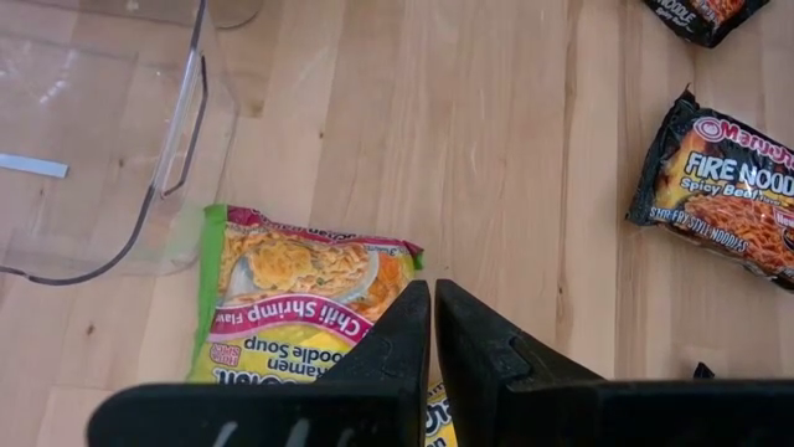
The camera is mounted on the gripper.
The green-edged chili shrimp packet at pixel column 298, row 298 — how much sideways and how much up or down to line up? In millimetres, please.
Left 72 mm, down 67 mm.
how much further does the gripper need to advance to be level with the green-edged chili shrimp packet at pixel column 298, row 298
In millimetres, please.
114 mm.
